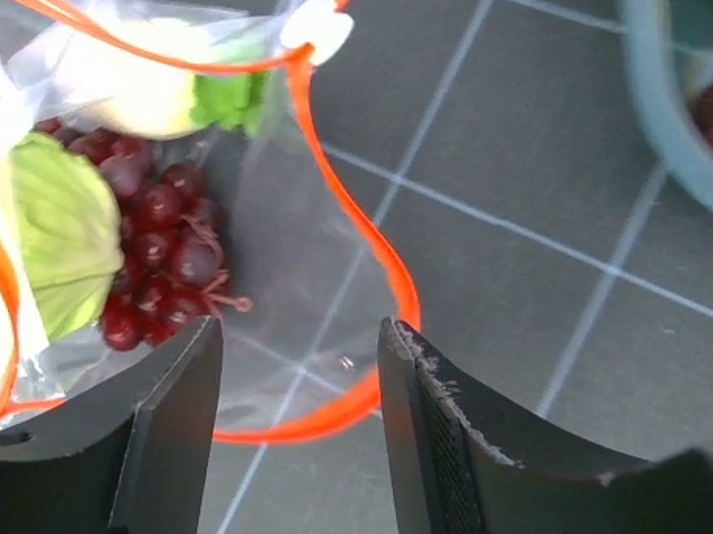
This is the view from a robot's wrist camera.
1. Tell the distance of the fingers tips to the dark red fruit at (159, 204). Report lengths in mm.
166
